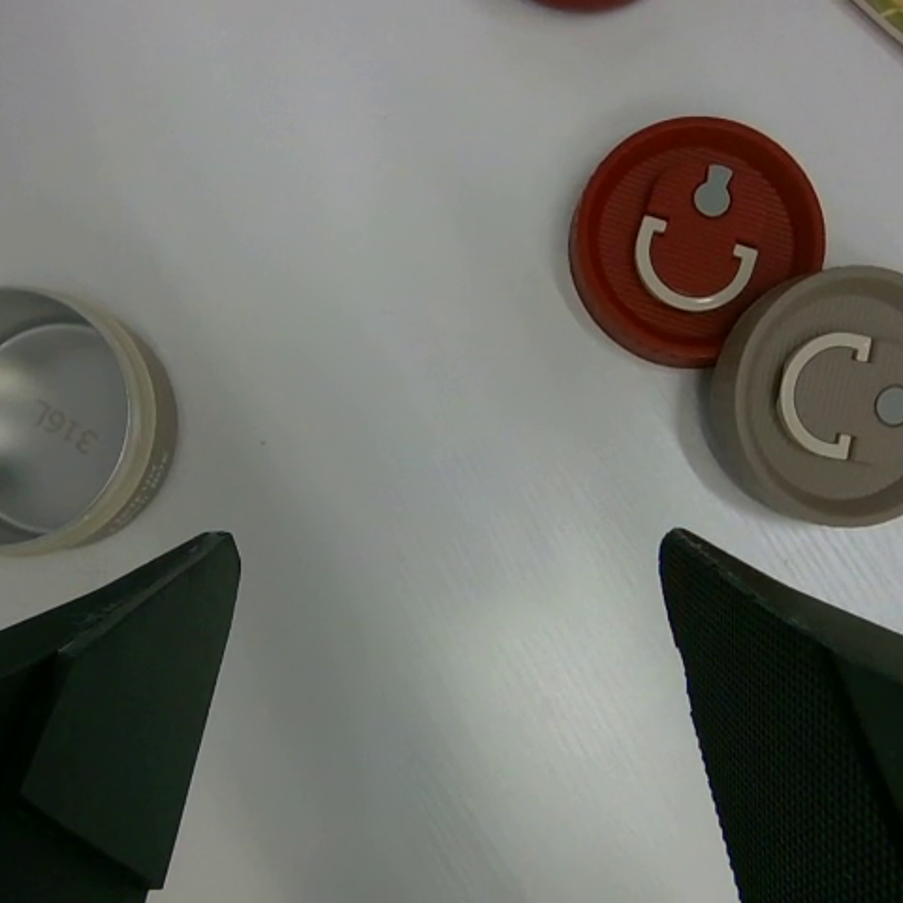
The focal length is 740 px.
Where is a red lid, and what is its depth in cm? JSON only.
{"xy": [700, 215], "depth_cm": 33.9}
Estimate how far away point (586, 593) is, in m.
0.343
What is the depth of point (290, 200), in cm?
35.9
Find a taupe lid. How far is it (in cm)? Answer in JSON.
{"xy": [843, 384], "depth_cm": 32.0}
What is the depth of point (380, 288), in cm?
35.5
